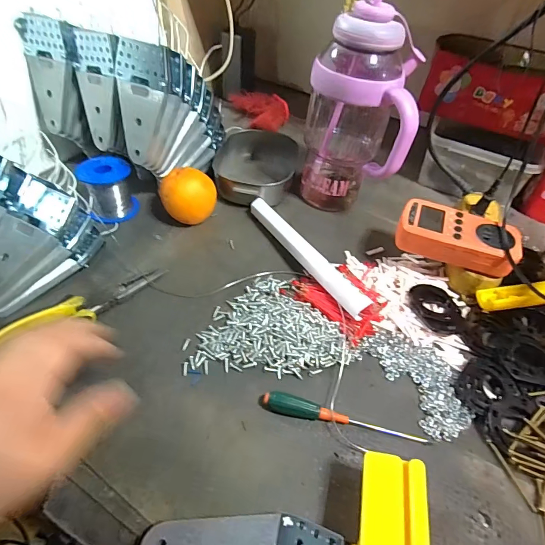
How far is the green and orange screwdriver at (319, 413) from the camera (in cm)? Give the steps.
Opposite edges: (258, 398), (429, 442)
Real span across the view ~ 15.7 cm
Apparent span = sqrt((429 - 258)**2 + (442 - 398)**2) = 177 px
Focal length ~ 370 px
Depth = focal length * real span / apparent span = 370 * 15.7 / 177 = 32.8 cm
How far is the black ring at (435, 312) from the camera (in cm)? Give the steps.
Opposite edges: (415, 285), (458, 333)
Real span across the view ~ 7.2 cm
Apparent span = sqrt((458 - 415)**2 + (333 - 285)**2) = 64 px
Depth = focal length * real span / apparent span = 370 * 7.2 / 64 = 41.6 cm
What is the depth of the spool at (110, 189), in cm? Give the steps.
Opposite edges: (96, 156), (124, 221)
Real span across the view ~ 9.4 cm
Apparent span = sqrt((124 - 96)**2 + (221 - 156)**2) = 71 px
Depth = focal length * real span / apparent span = 370 * 9.4 / 71 = 49.0 cm
